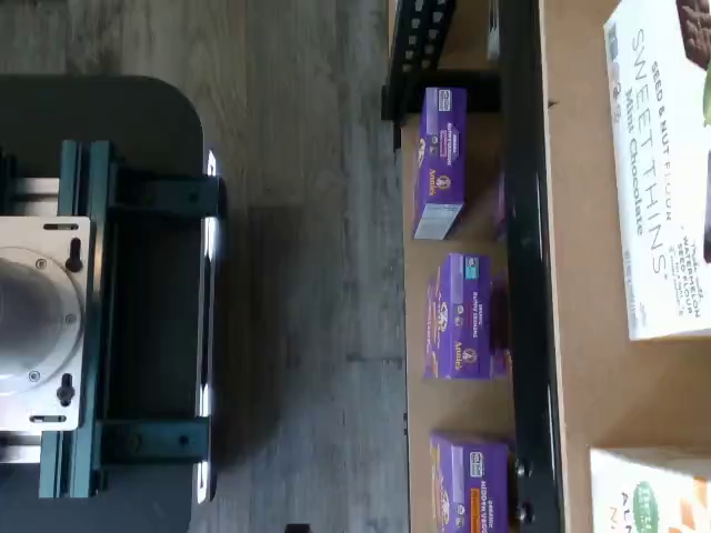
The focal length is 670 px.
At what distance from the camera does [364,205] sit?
1.015 m

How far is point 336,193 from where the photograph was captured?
3.340ft

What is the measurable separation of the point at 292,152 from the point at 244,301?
0.784 ft

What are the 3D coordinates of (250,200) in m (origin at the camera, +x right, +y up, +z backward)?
(-0.174, 0.119, -1.018)

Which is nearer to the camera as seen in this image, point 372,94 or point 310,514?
point 310,514

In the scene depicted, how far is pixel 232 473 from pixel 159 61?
2.090ft

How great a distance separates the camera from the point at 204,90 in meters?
1.042

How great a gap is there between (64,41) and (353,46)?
45.2cm

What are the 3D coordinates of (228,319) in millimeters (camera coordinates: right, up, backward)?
(-204, -61, -1000)

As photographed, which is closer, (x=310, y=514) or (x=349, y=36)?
(x=310, y=514)

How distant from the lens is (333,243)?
1009 mm

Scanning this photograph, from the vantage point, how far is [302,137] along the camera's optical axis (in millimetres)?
1030

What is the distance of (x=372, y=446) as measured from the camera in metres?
0.980

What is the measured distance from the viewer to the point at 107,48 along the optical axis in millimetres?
1053

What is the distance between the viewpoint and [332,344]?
3.288ft

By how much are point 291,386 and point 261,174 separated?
1.064 feet

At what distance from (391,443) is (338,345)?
0.533 ft

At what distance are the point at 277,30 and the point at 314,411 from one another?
1.948 ft

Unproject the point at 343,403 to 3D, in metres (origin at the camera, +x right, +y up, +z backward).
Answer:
(-0.031, -0.185, -0.990)

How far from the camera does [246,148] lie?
1028 millimetres
